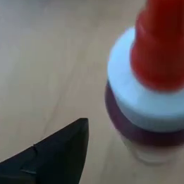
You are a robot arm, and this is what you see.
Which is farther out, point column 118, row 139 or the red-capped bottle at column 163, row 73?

Point column 118, row 139.

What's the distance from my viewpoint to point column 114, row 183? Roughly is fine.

14 cm.

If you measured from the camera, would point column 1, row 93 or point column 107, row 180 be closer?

Point column 107, row 180.

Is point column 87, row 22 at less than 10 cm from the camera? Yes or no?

No.

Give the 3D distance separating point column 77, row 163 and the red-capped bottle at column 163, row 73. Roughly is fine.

6 cm.

